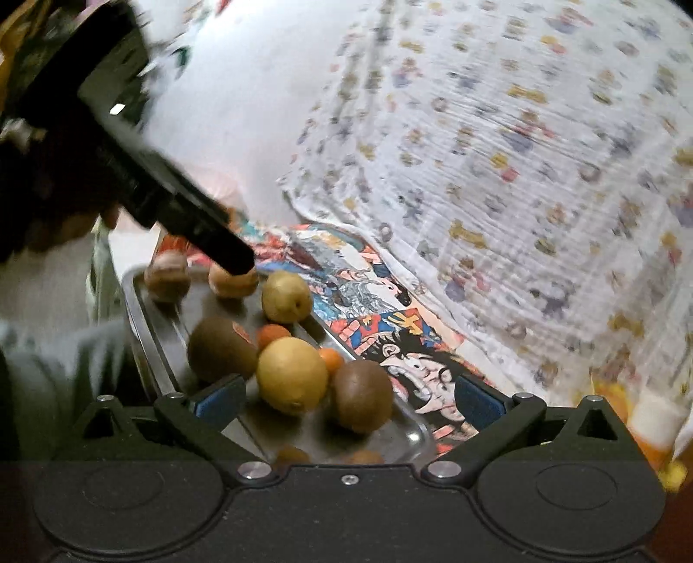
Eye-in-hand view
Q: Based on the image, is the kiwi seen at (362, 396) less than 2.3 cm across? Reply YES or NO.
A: NO
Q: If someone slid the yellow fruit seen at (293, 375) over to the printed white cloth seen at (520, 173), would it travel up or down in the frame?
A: up
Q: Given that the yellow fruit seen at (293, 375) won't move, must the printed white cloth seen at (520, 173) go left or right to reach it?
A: left
